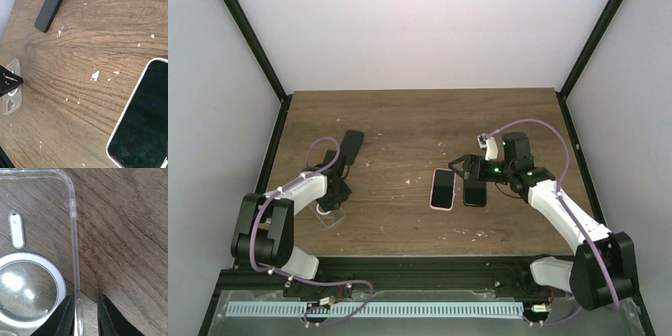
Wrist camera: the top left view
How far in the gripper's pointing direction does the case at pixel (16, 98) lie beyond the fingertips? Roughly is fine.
35 cm.
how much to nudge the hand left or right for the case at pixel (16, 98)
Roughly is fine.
17 cm to the left.
